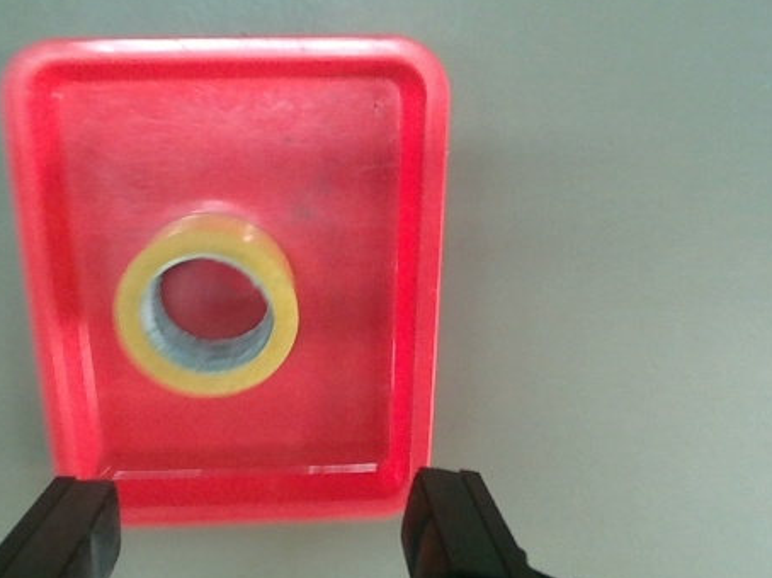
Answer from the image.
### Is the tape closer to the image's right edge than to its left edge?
no

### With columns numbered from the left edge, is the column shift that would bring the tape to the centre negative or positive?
positive

